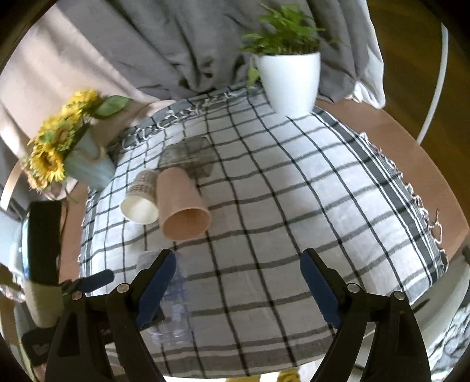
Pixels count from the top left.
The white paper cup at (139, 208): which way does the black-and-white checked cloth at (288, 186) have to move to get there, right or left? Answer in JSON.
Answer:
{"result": "left"}
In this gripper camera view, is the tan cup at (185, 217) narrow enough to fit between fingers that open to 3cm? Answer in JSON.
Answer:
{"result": false}
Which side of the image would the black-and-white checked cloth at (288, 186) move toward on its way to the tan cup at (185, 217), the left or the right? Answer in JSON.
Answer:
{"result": "left"}
